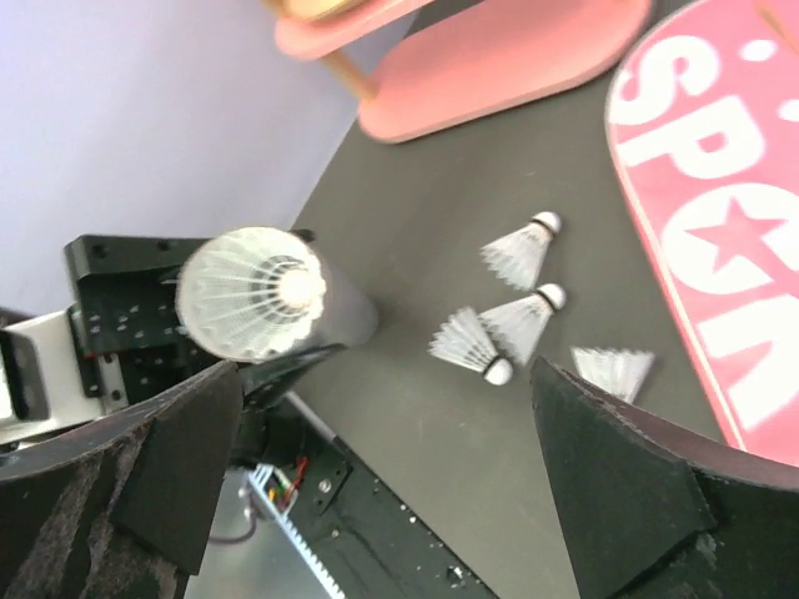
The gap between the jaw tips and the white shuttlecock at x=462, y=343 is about 335 mm.
